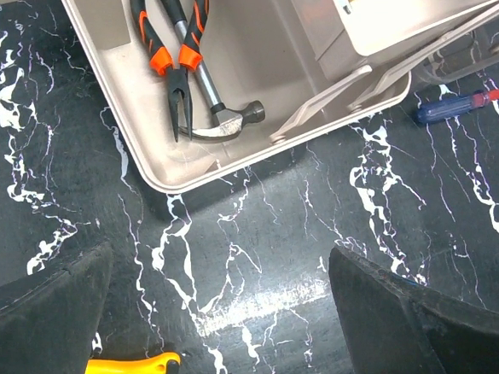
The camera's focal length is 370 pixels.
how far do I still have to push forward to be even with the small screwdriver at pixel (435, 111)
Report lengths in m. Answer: Close to 0.244 m.
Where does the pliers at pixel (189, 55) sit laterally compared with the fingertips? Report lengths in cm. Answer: Just about 2.9 cm left.
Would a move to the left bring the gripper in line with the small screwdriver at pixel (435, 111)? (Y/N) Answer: N
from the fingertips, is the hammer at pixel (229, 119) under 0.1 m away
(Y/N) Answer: N
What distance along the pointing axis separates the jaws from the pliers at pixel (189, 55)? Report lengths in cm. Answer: About 23.0 cm along the axis.
